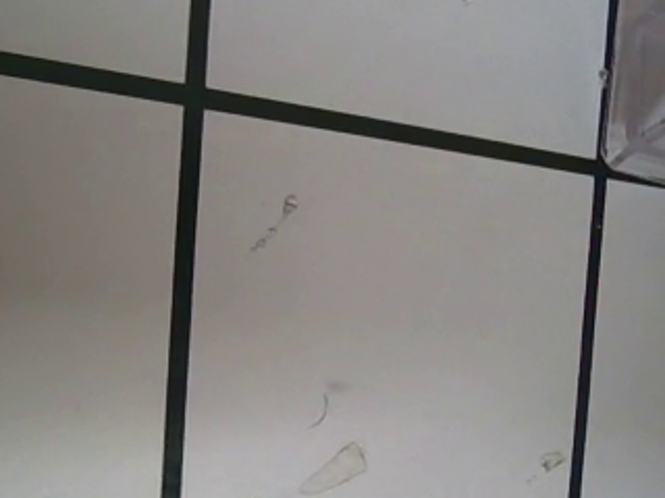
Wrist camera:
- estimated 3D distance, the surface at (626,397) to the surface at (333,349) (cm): 8.3
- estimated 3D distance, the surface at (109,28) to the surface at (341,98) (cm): 4.6
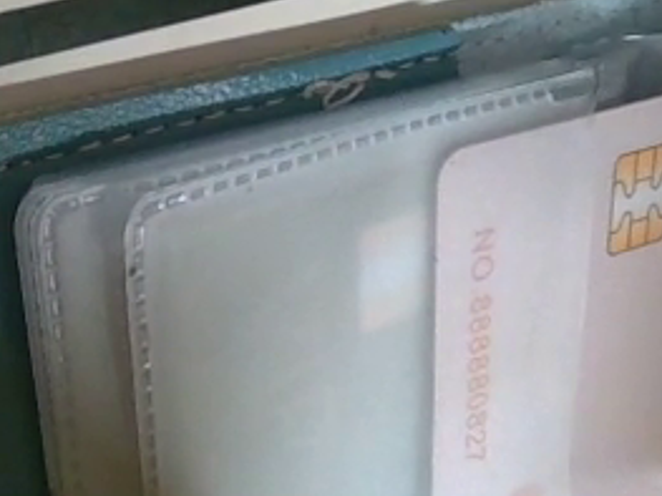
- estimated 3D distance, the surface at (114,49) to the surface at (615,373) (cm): 7.0
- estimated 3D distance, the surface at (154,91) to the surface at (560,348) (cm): 5.4
